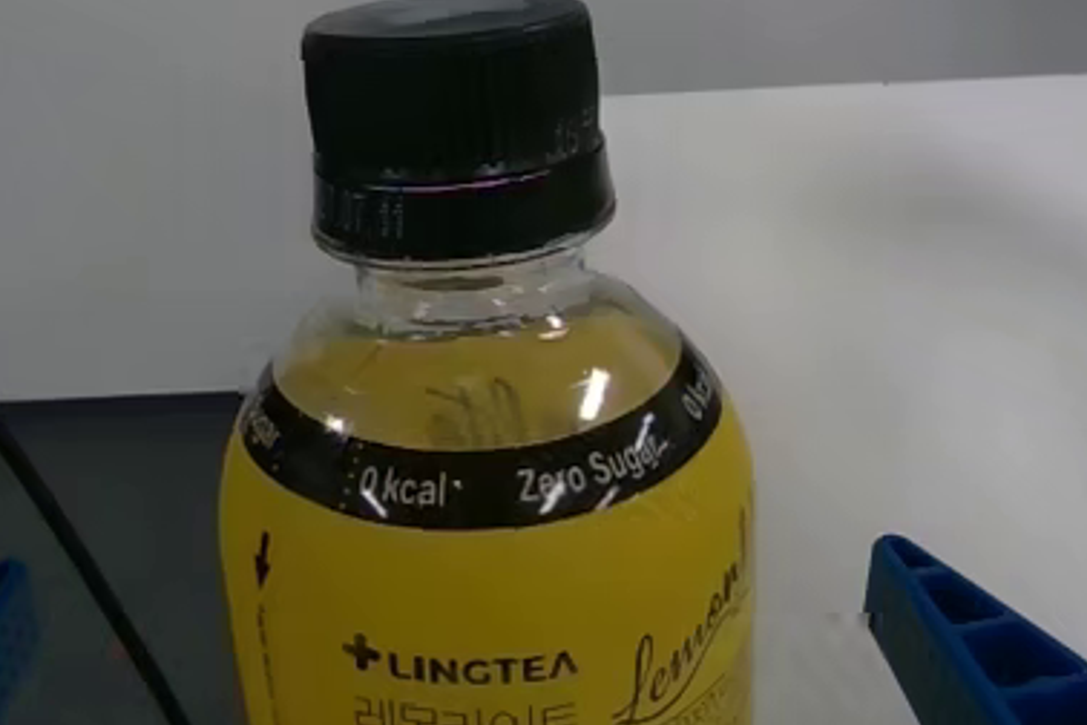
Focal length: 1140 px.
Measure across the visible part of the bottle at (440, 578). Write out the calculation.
Real span ≈ 5.7 cm
Opposite edges: (225, 578), (751, 578)
Span in the image = 751 - 225 = 526 px
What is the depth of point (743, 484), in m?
0.12
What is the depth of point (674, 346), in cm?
12.5
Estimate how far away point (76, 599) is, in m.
1.52
